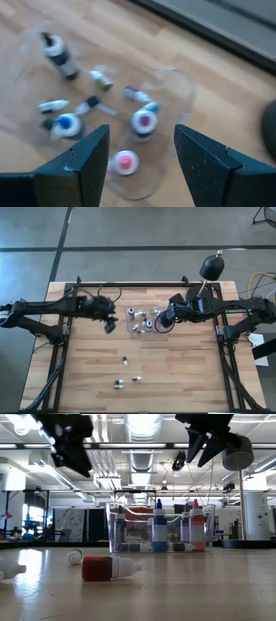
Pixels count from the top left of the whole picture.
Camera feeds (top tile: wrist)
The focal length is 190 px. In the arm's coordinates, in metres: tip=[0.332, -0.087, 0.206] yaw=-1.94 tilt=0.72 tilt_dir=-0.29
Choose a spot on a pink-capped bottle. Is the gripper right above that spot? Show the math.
Pink-capped bottle: pixel (125, 163)
Where the gripper would land: (144, 159)
Offset right in the picture ≈ -0.023 m
Offset up in the picture ≈ -0.010 m
Picture right, in the arm's axes = (cos(yaw), sin(yaw)) = (cos(-1.94), sin(-1.94)) = (-0.361, -0.933)
Picture up, in the arm's axes = (-sin(yaw), cos(yaw)) = (0.933, -0.361)
Move = offset right × picture right + offset up × picture up = -0.023 × (-0.361, -0.933) + (-0.010) × (0.933, -0.361) = (-0.001, 0.025) m
New position = tip + move = (0.332, -0.087) + (-0.001, 0.025) = (0.331, -0.062) m
Distance to move = √((-0.001)² + 0.025²) = 0.025 m
Lined up (within 0.02 m)? 0.025 ≥ 0.02, so no
